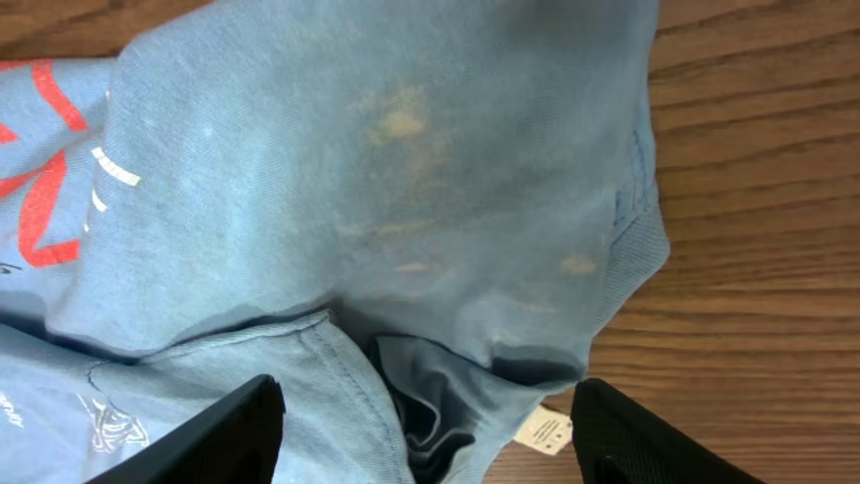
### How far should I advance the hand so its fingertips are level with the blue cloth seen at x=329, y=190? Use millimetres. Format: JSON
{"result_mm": 66}

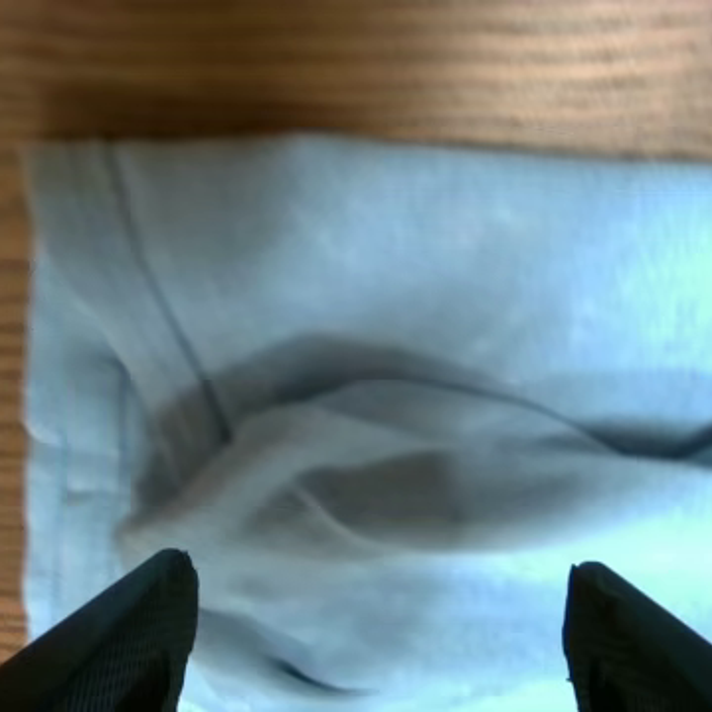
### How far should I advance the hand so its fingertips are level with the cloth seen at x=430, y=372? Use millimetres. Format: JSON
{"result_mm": 64}

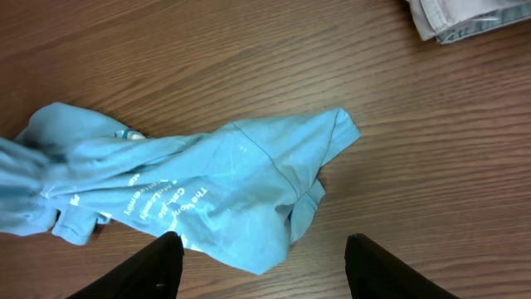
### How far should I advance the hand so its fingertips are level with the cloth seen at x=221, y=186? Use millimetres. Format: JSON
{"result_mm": 200}

